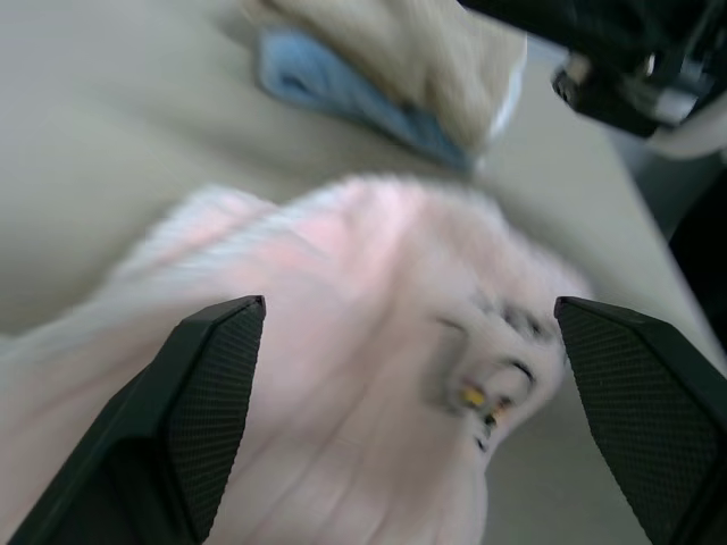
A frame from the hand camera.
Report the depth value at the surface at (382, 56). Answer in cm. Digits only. 27.0
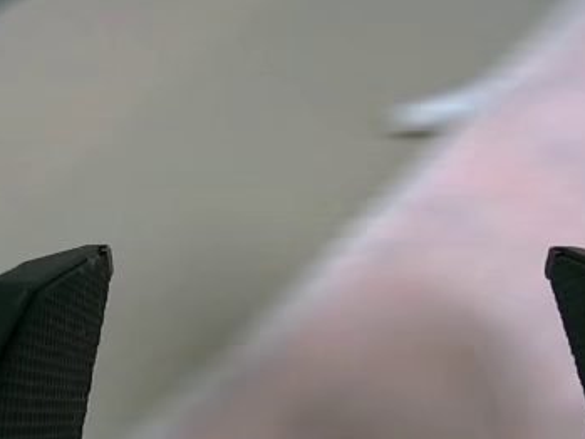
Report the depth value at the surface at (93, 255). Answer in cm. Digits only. 9.6
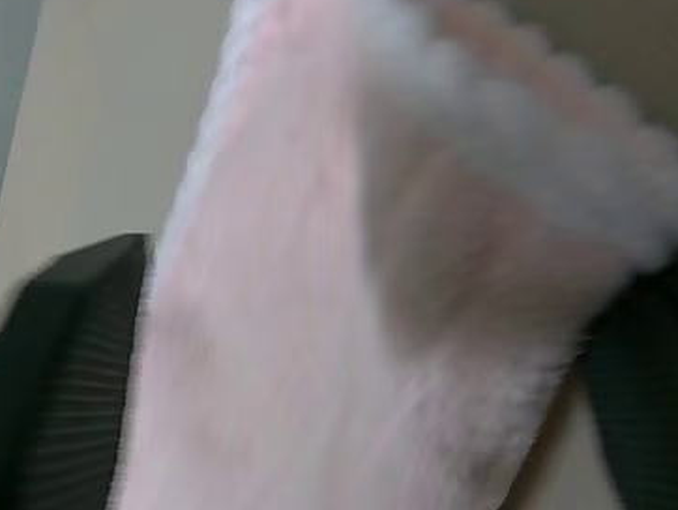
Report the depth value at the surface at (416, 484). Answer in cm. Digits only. 10.1
